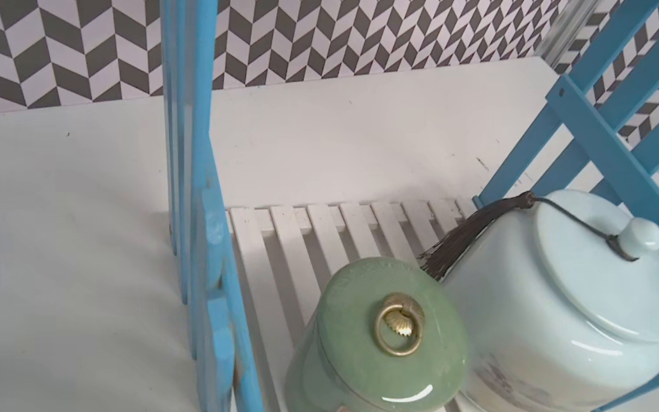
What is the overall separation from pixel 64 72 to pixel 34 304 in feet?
0.612

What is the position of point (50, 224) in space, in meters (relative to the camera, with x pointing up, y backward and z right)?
(-0.014, -0.296, -0.194)

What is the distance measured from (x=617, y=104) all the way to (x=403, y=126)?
0.226 meters

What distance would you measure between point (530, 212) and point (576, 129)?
0.101 m

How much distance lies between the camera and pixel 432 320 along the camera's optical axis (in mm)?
216

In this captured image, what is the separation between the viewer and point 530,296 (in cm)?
24.3

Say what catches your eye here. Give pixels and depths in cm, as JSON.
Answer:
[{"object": "sage-green canister", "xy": [378, 371], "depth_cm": 19.3}]

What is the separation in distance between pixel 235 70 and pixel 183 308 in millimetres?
255

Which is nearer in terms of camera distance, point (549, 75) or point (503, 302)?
point (503, 302)

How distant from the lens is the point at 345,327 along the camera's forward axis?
202mm

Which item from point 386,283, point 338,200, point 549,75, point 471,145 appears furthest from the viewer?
point 549,75

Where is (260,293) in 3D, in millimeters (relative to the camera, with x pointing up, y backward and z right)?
(-62, -309, -50)

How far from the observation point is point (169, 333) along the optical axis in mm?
271

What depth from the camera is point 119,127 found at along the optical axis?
0.375 m

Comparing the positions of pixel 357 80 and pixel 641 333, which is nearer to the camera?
pixel 641 333

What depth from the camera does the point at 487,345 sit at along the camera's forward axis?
0.848 ft

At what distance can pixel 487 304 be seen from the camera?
0.843 ft

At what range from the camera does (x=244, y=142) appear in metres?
0.411
